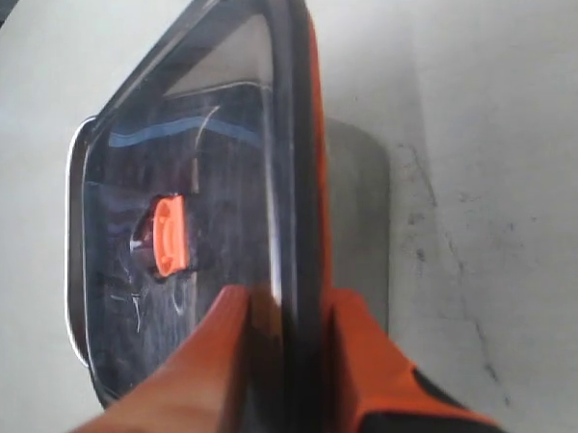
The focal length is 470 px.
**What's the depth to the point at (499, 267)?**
16.7 cm

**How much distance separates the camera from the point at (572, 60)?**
14.8 cm

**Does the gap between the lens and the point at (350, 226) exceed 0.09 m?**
yes

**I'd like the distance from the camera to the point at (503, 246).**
16.6 cm

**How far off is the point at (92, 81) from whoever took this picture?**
41.7 cm

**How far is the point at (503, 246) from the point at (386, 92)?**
7.8 cm

